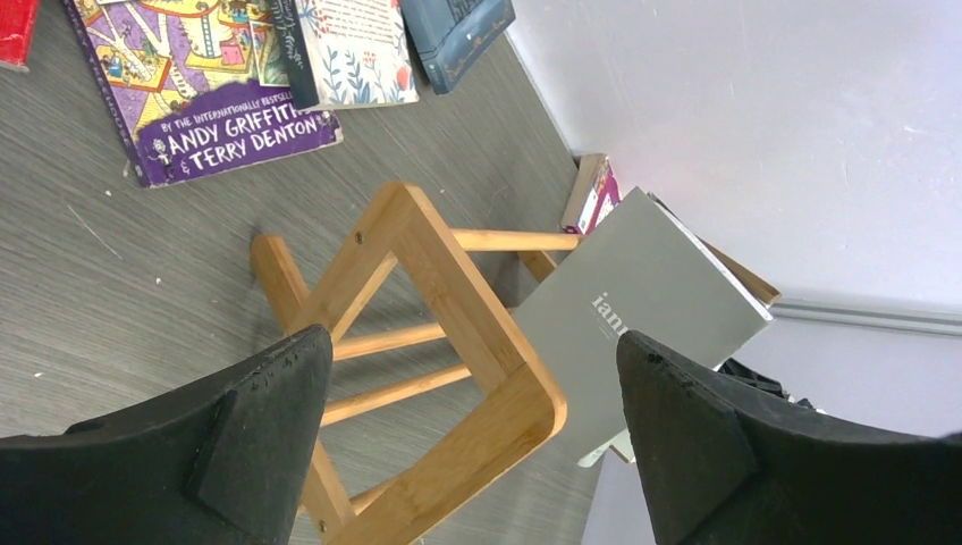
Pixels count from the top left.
how far in front of the tool tip is the purple book near 182,56, along the approach
A. 1.65m B. 0.80m C. 0.19m D. 0.39m
C
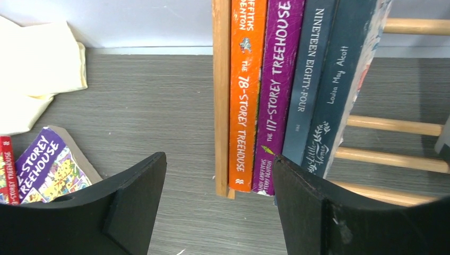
how far in front of the tool tip is the dark blue book near 361,15, along the approach
A. 0.04m B. 0.06m
B
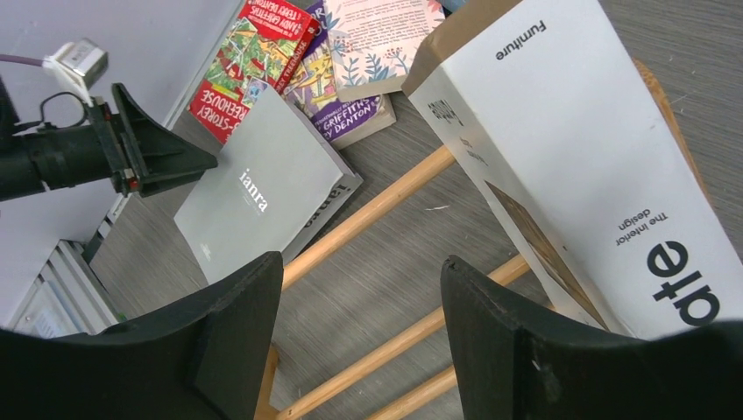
how far in front of the tool tip is the purple book, along the approach
A. 0.27m B. 1.04m C. 0.53m
A
